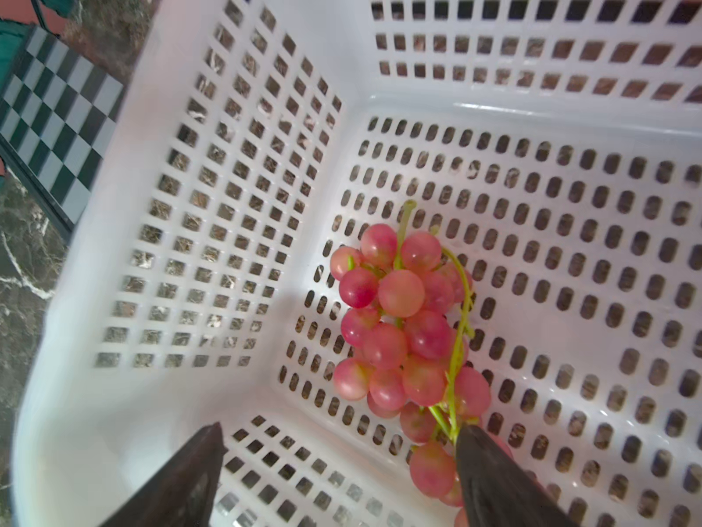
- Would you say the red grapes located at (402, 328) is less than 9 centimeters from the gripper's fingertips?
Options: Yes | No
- Yes
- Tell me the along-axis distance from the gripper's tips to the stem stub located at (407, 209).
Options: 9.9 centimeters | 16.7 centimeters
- 9.9 centimeters
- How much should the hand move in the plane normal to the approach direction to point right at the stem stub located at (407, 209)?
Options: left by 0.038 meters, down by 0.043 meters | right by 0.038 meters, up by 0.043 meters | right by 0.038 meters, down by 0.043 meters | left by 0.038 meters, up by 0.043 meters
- right by 0.038 meters, up by 0.043 meters
